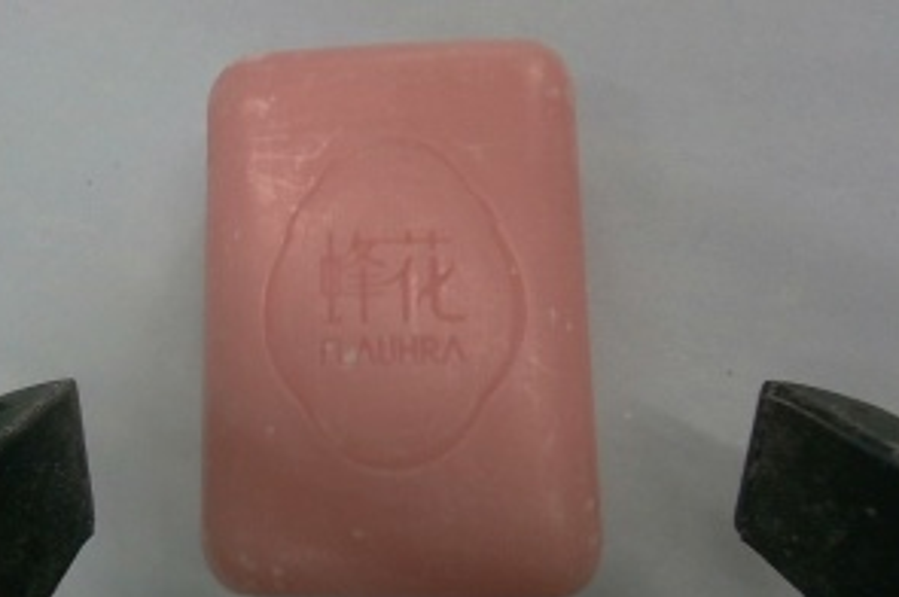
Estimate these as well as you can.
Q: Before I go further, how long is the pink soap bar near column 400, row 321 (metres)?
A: approximately 0.072 metres
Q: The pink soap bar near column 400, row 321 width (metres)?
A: approximately 0.049 metres
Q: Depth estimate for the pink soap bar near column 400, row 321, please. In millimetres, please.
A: approximately 83 millimetres
